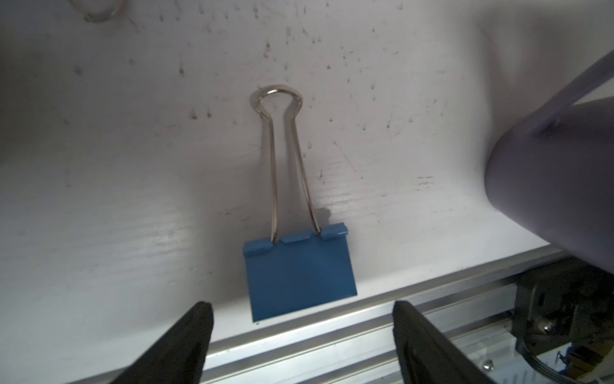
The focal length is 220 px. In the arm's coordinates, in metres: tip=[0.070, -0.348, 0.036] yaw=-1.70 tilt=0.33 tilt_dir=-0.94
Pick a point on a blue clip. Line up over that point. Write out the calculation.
Blue clip: at (299, 276)
Going straight down, the gripper lands at: (299, 297)
Gap right in the image ≈ 0.001 m
Gap up in the image ≈ 0.008 m
Image right, in the arm's axes = (cos(yaw), sin(yaw)) = (cos(-1.70), sin(-1.70)) = (-0.129, -0.992)
Image up, in the arm's axes = (-sin(yaw), cos(yaw)) = (0.992, -0.129)
Move = gap right · image right + gap up · image up = 0.001 · (-0.129, -0.992) + 0.008 · (0.992, -0.129) = (0.008, -0.002) m
New position = tip + move = (0.070, -0.348) + (0.008, -0.002) = (0.078, -0.350) m
Distance to move = √(0.008² + (-0.002)²) = 0.008 m
Lined up before moving (within 0.02 m)? 0.008 < 0.02, so yes
